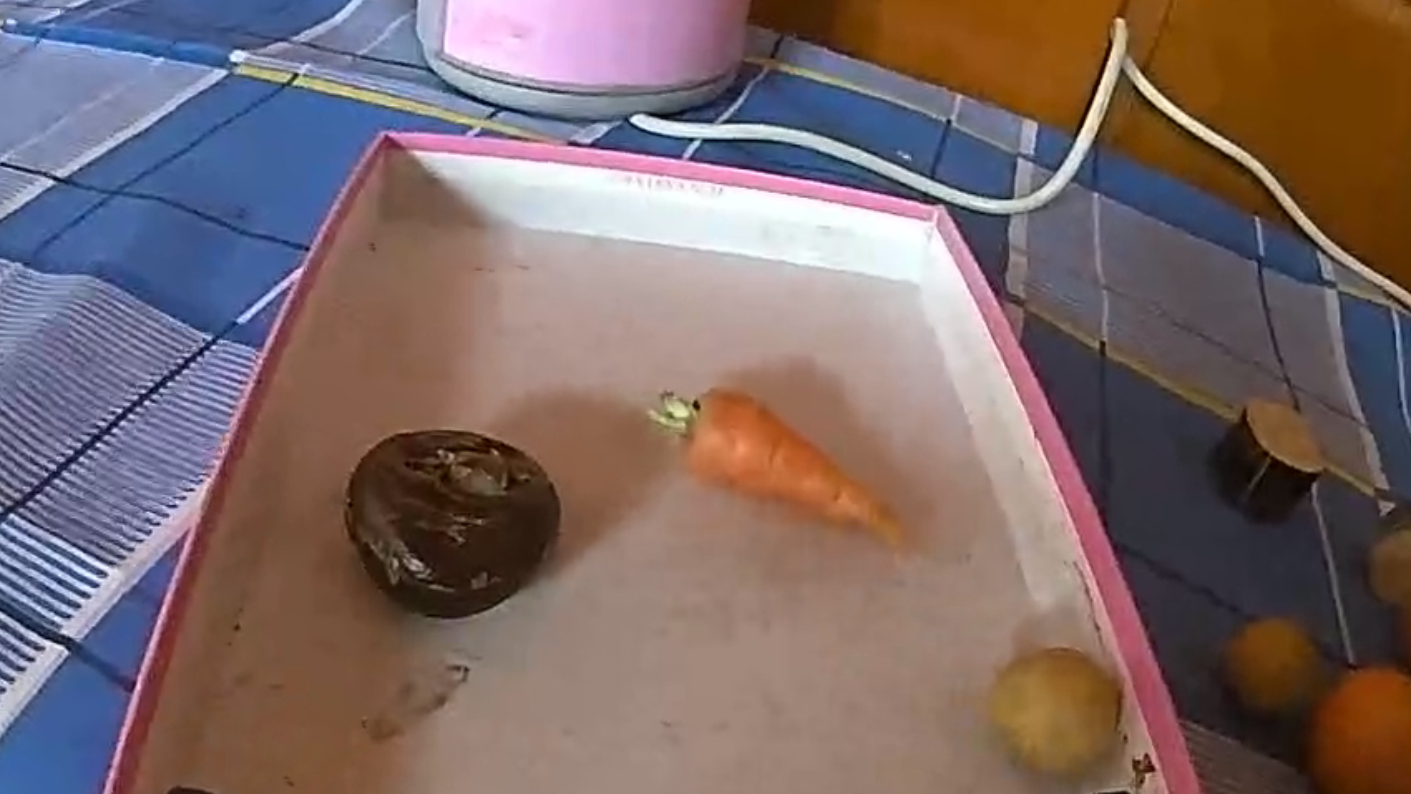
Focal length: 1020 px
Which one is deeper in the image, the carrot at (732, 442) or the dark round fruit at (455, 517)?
the carrot

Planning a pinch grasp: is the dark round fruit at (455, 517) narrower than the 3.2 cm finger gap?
no

